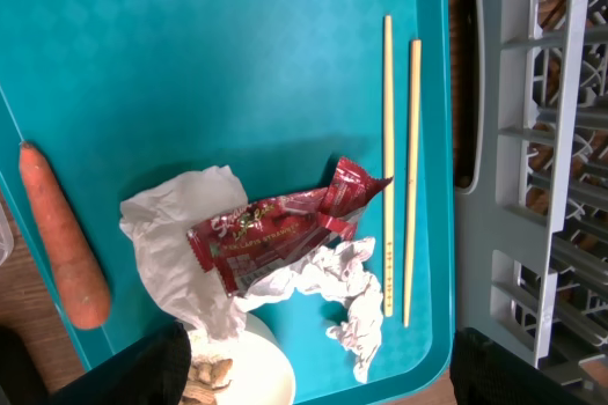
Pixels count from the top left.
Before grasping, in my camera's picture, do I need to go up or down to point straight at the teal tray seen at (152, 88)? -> From the wrist cam's viewpoint, getting the tool on the teal tray seen at (152, 88) means going up.
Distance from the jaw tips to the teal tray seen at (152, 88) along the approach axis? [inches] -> In the gripper's forward direction, the gap from the tips to the teal tray seen at (152, 88) measures 7.1 in.
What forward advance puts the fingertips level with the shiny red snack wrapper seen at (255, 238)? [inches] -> Along the tool axis, the shiny red snack wrapper seen at (255, 238) sits beyond the tool tip by 5.8 in.
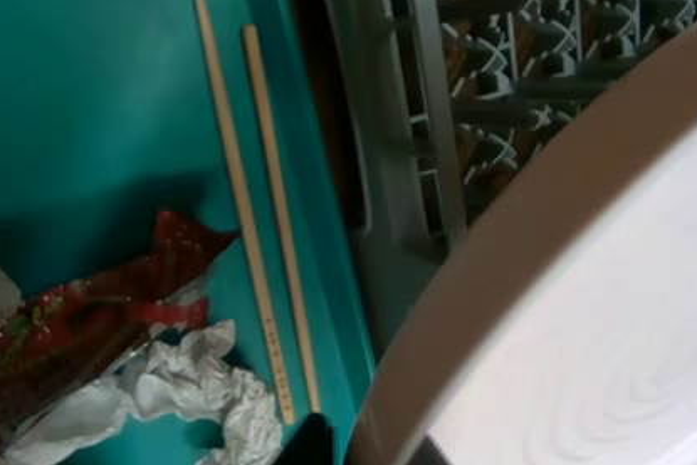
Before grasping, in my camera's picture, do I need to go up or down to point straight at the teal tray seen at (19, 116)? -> From the wrist cam's viewpoint, getting the tool on the teal tray seen at (19, 116) means going up.
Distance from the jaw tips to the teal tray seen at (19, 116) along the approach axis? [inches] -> In the gripper's forward direction, the gap from the tips to the teal tray seen at (19, 116) measures 6.4 in.
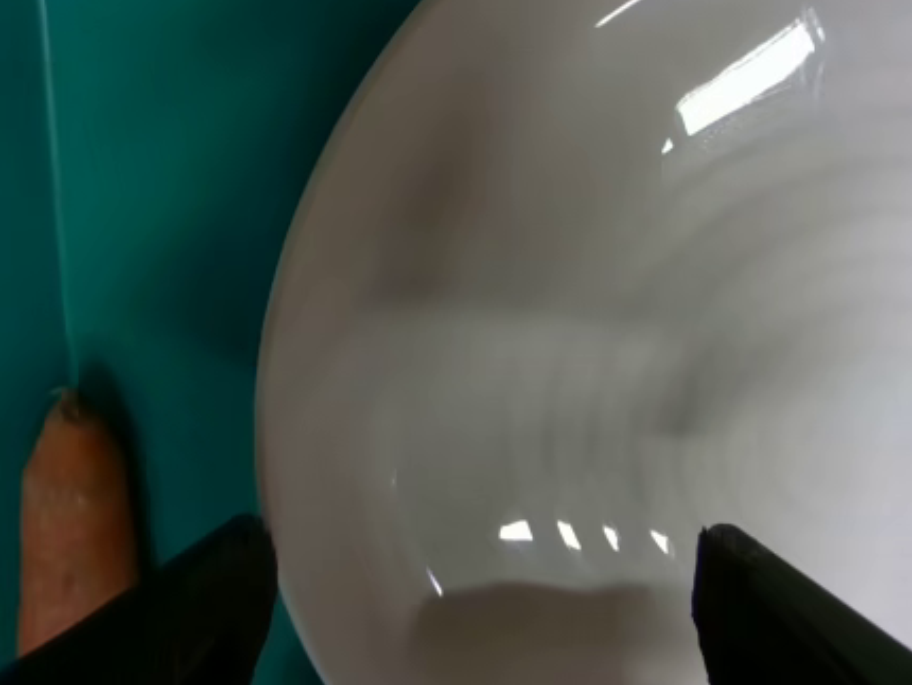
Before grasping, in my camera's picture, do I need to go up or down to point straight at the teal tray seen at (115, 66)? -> From the wrist cam's viewpoint, getting the tool on the teal tray seen at (115, 66) means going up.
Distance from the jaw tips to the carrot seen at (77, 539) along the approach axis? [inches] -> In the gripper's forward direction, the gap from the tips to the carrot seen at (77, 539) measures 0.5 in.
